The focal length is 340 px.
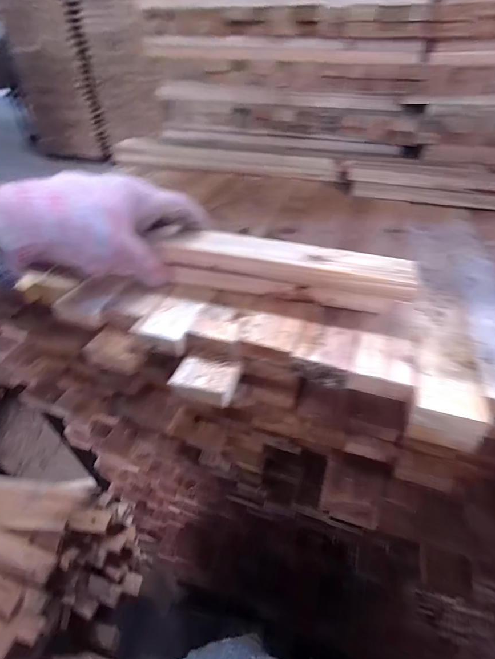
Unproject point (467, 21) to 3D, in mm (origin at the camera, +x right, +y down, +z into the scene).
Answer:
(301, -421, 449)

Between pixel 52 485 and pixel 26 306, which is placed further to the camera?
pixel 52 485

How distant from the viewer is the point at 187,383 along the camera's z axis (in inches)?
9.57

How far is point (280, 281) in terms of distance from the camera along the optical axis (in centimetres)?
28.2

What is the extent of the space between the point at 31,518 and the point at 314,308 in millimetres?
949

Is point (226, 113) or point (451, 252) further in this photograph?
point (226, 113)

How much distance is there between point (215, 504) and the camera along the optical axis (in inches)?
21.89

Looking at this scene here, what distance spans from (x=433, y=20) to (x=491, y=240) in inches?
13.59

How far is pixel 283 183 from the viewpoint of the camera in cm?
54.9

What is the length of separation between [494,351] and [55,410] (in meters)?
0.459

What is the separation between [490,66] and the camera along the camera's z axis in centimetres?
46.8

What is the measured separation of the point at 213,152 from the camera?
0.658m

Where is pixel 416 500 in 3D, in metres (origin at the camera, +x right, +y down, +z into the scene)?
(0.155, 0.157, 0.303)

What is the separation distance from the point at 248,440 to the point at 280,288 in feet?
0.577

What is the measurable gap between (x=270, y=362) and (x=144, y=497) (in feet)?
1.832

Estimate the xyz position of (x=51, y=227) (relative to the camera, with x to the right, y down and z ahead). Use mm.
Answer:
(-130, -68, 229)

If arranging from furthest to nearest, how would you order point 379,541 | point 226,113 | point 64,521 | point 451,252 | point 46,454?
point 46,454 > point 64,521 > point 226,113 > point 379,541 > point 451,252

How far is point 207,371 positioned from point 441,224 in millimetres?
360

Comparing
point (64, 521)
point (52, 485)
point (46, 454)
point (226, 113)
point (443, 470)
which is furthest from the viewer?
point (46, 454)

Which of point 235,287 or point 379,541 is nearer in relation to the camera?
point 235,287

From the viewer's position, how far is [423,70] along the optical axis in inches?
19.98

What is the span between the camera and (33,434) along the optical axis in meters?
1.607

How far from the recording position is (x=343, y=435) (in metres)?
0.288
